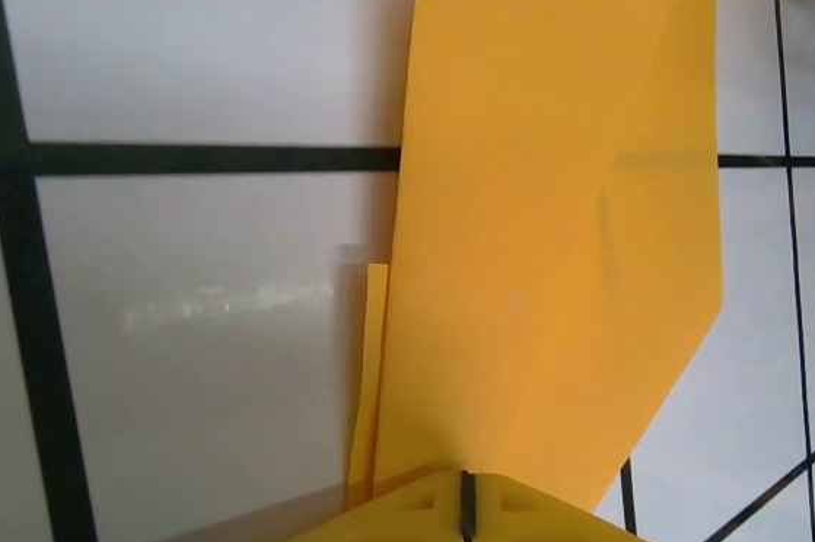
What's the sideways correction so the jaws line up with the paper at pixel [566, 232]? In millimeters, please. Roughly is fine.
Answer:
19 millimeters right.
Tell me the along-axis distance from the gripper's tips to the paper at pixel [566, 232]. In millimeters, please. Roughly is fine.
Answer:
38 millimeters.
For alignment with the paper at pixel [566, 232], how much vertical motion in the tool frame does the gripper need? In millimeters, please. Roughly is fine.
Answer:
33 millimeters up.
